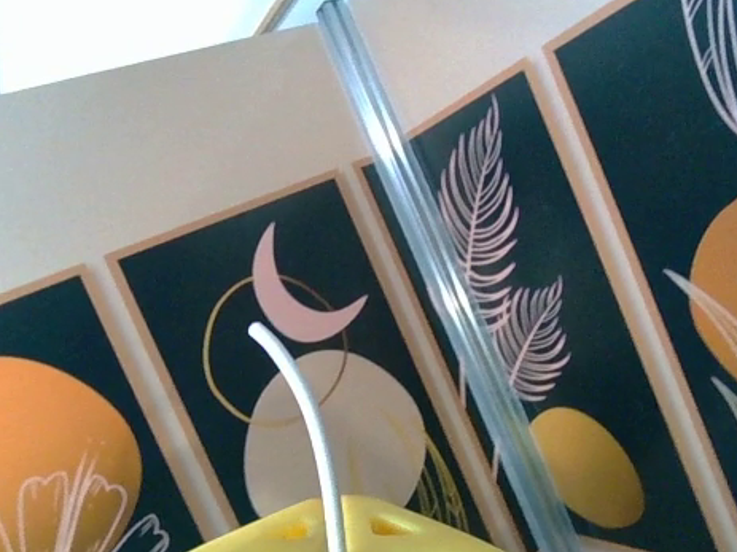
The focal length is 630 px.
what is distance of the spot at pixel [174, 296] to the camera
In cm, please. About 71.4 cm.
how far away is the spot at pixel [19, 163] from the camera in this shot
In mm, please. About 645 mm.
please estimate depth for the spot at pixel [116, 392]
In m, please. About 0.667 m.
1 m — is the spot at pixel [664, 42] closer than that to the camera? Yes.
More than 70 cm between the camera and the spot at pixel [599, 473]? Yes.
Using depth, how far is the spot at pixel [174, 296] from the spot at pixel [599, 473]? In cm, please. About 58.5 cm.
